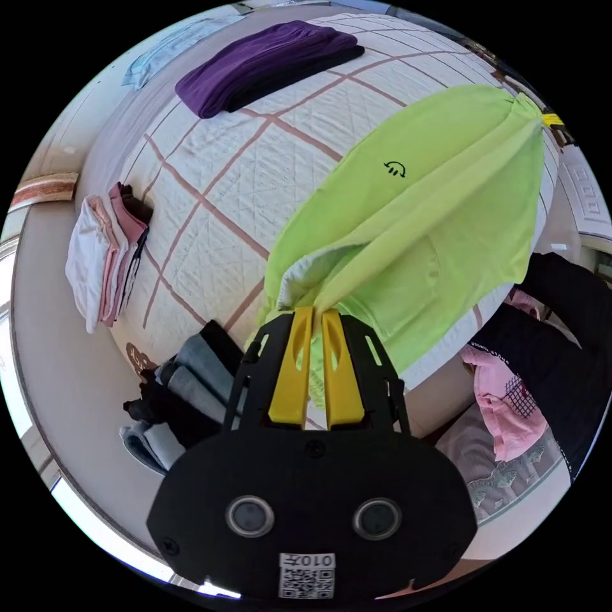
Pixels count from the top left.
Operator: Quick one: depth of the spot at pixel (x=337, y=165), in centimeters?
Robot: approx. 21.0 cm
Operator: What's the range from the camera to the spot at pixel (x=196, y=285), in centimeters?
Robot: approx. 31.2 cm
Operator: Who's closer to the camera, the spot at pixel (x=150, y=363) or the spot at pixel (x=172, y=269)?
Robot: the spot at pixel (x=172, y=269)
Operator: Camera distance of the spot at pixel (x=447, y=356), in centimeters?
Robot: approx. 26.6 cm
